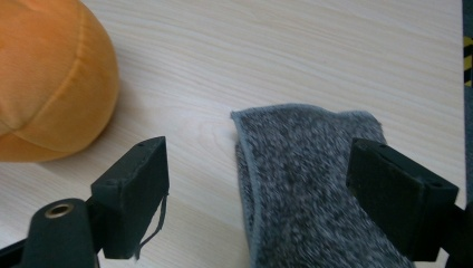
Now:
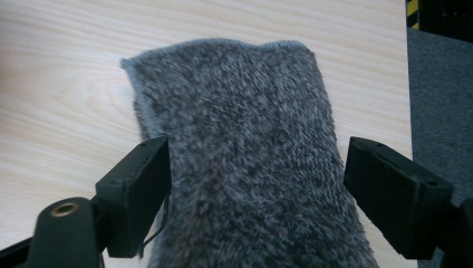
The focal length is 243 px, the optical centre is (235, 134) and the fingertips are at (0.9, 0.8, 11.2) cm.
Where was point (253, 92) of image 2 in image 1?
[334, 152]
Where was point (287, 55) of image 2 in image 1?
[359, 123]
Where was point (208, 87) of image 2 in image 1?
[298, 143]
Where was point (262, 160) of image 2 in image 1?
[343, 209]
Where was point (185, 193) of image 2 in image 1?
[274, 224]
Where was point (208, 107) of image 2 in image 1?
[299, 160]
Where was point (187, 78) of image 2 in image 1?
[283, 134]
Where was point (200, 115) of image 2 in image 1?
[291, 164]
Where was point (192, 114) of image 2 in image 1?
[283, 162]
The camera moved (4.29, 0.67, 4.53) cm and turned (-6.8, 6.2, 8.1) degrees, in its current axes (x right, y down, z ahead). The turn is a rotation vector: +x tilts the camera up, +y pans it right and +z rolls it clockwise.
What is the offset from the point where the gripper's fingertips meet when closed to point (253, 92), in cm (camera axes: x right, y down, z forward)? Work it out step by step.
Match in image 1: (334, 152)
Lens distortion: small
With the camera's turn undone = (334, 152) rotated by (6.8, -6.2, -8.1) degrees = (304, 111)
Parallax in x = 304 - 253 = 51 px
Pixels from centre = 304 - 235 = 69 px
Depth = (focal length * move right - pixels from centre * move ahead) / parallax = (243 * 4.29 - 69 * 4.53) / 51 = (1042.47 - 312.57) / 51 = 729.9 / 51 = 14.3 cm
Right of the camera = (x - centre x) * depth / focal length = (253 - 235) * 14.3 / 243 = 1.1 cm
Down from the camera = (y - centre y) * depth / focal length = (92 - 134) * 14.3 / 243 = -2.5 cm
From the fingertips = (right, down, depth) - fingertips = (1.1, -2.5, 14.3) - (0.9, 0.8, 11.2) = (0.2, -3.3, 3.1) cm
Between the fingers? no
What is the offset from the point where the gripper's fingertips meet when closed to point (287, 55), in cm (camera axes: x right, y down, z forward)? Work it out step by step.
Match in image 1: (359, 123)
Lens distortion: small
With the camera's turn undone = (359, 123) rotated by (6.8, -6.2, -8.1) degrees = (325, 80)
Parallax in x = 325 - 287 = 38 px
Pixels from centre = 325 - 235 = 90 px
Depth = (focal length * move right - pixels from centre * move ahead) / parallax = (243 * 4.29 - 90 * 4.53) / 38 = (1042.47 - 407.7) / 38 = 634.77 / 38 = 16.7 cm
Right of the camera = (x - centre x) * depth / focal length = (287 - 235) * 16.7 / 243 = 3.6 cm
Down from the camera = (y - centre y) * depth / focal length = (55 - 134) * 16.7 / 243 = -5.4 cm
From the fingertips = (right, down, depth) - fingertips = (3.6, -5.4, 16.7) - (0.9, 0.8, 11.2) = (2.7, -6.2, 5.5) cm
Between the fingers? no
